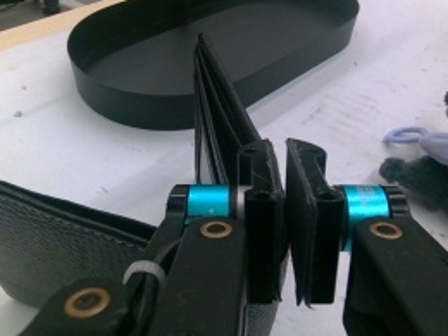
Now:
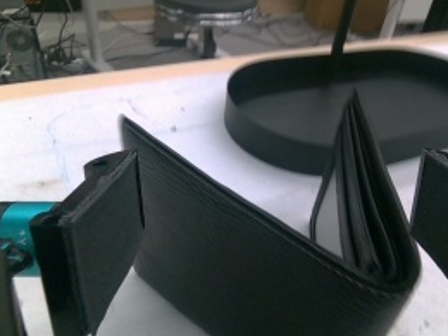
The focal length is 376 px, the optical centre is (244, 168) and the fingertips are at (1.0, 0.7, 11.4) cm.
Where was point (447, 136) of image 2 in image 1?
[312, 54]
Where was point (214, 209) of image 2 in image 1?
[54, 232]
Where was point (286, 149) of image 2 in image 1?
[153, 108]
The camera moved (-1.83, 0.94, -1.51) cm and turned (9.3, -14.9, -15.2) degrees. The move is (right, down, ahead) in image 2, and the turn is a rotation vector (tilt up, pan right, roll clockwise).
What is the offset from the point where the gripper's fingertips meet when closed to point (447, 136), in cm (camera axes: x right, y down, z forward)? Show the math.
Match in image 1: (312, 54)
Lens distortion: small
Without the rotation = (312, 54) rotated by (-9.3, 14.9, 15.2) degrees = (438, 146)
Shift in y = 146 - 136 = 10 px
Pixels from centre = 146 - 168 = -22 px
Depth = (focal length * move down - pixels from centre * move ahead) / shift = (376 * 0.94 - (-22) * (-1.51)) / 10 = (353.44 - 33.22) / 10 = 320.22 / 10 = 32.0 cm
Right of the camera = (x - centre x) * depth / focal length = (447 - 244) * 32.0 / 376 = 17.3 cm
Down from the camera = (y - centre y) * depth / focal length = (136 - 168) * 32.0 / 376 = -2.7 cm
Offset = (right, down, depth) - fingertips = (17.3, -2.7, 32.0) - (1.0, 0.7, 11.4) = (16.3, -3.4, 20.6) cm
If I closed now, would that point be between the fingertips? no
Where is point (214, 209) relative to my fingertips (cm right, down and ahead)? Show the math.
Match in image 1: (54, 232)
Lens distortion: small
Without the rotation = (54, 232) rotated by (-9.3, 14.9, 15.2) degrees = (143, 250)
Shift in x = 143 - 214 = -71 px
Pixels from centre = 143 - 244 = -101 px
Depth = (focal length * move right - pixels from centre * move ahead) / shift = (376 * (-1.83) - (-101) * (-1.51)) / (-71) = (-688.08 - 152.51) / (-71) = -840.59 / (-71) = 11.8 cm
Right of the camera = (x - centre x) * depth / focal length = (214 - 244) * 11.8 / 376 = -0.9 cm
Down from the camera = (y - centre y) * depth / focal length = (209 - 168) * 11.8 / 376 = 1.3 cm
Offset = (right, down, depth) - fingertips = (-0.9, 1.3, 11.8) - (1.0, 0.7, 11.4) = (-1.9, 0.6, 0.4) cm
If I closed now, would that point be between the fingertips? yes
